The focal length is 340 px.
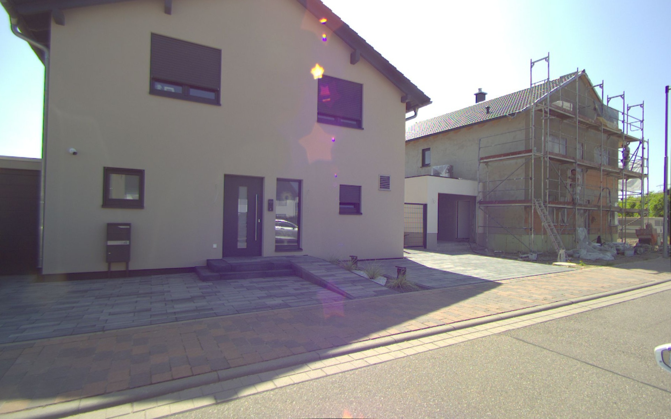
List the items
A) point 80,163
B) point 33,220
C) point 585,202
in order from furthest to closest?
point 585,202 > point 33,220 > point 80,163

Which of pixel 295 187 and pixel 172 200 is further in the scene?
pixel 295 187

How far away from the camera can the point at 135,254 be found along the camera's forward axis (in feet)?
25.9

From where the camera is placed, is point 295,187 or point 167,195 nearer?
point 167,195

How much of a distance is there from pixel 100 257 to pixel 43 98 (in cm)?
334

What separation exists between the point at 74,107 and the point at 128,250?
3149 mm

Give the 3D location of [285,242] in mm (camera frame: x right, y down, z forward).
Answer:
(-1515, 846, 9799)

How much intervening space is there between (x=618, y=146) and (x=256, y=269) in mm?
20571

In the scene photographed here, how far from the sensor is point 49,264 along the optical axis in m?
7.13

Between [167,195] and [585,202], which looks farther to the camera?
[585,202]

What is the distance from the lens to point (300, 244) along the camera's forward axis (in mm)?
9797

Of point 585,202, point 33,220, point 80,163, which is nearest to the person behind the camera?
point 80,163

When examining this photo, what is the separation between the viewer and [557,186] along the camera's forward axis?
1714 cm

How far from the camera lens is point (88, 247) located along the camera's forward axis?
7.45m

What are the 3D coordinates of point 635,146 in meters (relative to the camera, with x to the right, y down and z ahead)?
(17.13, -3.61, 19.85)

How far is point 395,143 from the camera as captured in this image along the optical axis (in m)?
11.5

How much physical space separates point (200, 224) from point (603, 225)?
72.5ft

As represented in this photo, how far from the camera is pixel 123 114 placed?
7742 millimetres

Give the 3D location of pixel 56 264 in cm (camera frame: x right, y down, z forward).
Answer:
(-588, 105, 719)

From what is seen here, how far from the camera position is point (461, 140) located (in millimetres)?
18213

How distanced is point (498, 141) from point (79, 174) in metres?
16.2

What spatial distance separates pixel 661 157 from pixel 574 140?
4977mm

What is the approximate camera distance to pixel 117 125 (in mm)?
7727
